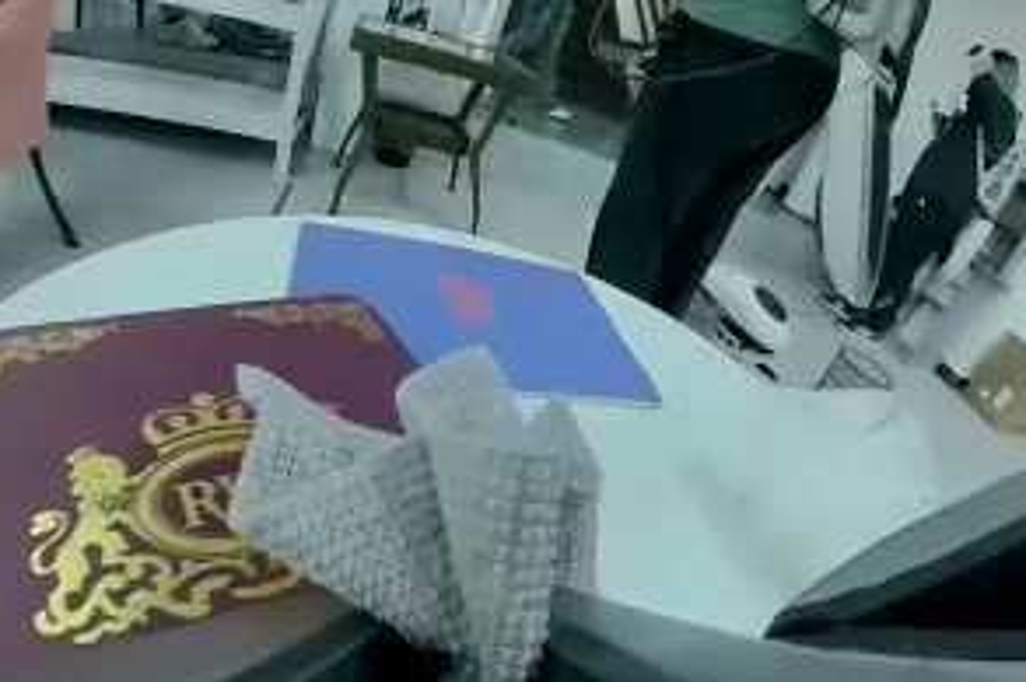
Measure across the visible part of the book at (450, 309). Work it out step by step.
Actual size ~ 21.1 cm
Opposite edges: (293, 277), (629, 347)
Size in pixels = sqrt((629 - 293)**2 + (347 - 277)**2) = 343 px
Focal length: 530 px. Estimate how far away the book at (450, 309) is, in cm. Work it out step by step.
Distance = focal length * actual size / size in pixels = 530 * 21.1 / 343 = 32.6 cm
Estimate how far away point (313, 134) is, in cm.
228.7
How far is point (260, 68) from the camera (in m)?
2.26
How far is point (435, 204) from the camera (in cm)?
216.4
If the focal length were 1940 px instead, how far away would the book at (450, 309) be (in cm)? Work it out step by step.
Distance = focal length * actual size / size in pixels = 1940 * 21.1 / 343 = 119.3 cm
